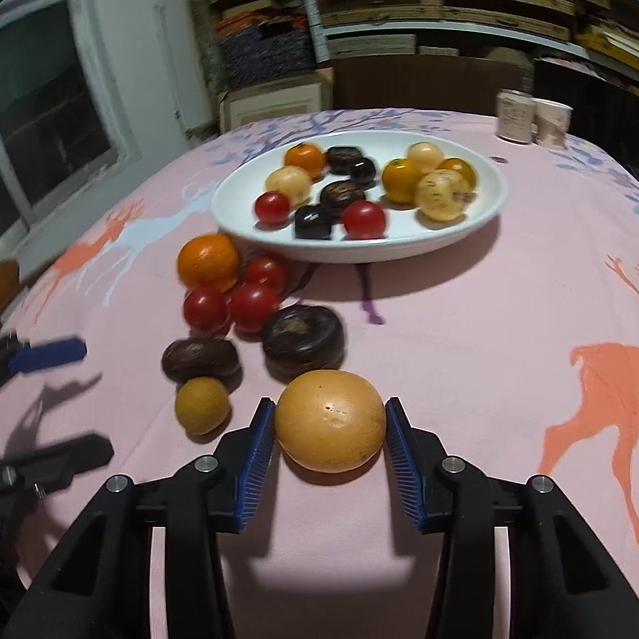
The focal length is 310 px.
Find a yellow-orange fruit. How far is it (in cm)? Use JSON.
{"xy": [331, 420], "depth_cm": 10.6}
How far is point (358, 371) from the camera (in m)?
0.155
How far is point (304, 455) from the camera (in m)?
0.108
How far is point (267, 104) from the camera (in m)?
1.207
